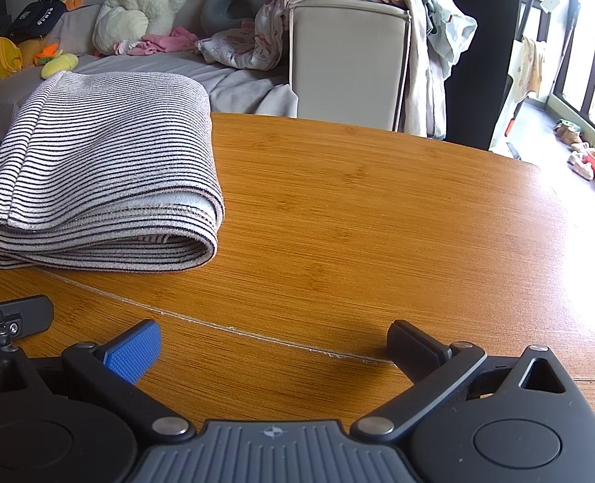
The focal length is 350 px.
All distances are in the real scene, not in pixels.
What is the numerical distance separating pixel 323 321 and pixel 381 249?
2.58 inches

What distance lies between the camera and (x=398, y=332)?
130mm

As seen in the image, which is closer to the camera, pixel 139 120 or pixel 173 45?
pixel 139 120

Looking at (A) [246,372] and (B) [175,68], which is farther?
(B) [175,68]

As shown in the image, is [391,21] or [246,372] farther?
[391,21]

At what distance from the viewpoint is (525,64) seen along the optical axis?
109.6cm

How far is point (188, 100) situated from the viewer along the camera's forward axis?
9.16 inches

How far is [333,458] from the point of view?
48mm

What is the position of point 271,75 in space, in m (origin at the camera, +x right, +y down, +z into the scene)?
(-0.055, -0.387, 0.750)

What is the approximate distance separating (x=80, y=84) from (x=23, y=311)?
0.733ft

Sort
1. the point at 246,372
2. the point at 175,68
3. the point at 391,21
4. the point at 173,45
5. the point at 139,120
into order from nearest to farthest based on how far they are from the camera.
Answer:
1. the point at 246,372
2. the point at 139,120
3. the point at 391,21
4. the point at 175,68
5. the point at 173,45

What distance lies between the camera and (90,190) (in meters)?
0.166

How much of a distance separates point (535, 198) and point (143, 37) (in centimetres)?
138.2

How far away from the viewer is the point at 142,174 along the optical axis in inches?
6.81

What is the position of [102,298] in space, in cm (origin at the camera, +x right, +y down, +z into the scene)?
(-10.5, 3.1, 16.6)

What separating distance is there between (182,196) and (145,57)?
44.41 inches

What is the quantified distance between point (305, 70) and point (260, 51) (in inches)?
6.24

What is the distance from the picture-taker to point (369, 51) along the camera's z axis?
0.606 meters

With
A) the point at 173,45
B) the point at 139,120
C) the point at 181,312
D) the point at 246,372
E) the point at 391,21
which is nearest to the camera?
the point at 246,372

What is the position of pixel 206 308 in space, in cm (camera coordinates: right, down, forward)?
(-4.5, 3.4, 16.8)

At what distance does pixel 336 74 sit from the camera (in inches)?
25.77

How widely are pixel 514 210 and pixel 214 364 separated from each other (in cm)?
25.3

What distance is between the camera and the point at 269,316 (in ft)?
0.546
